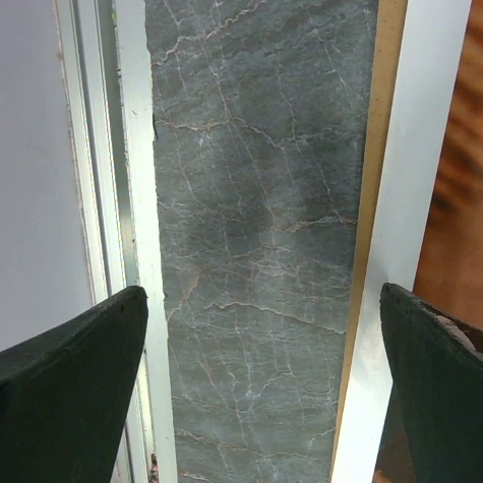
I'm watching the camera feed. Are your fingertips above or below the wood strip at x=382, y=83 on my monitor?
Below
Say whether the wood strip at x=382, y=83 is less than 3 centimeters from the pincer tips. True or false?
False
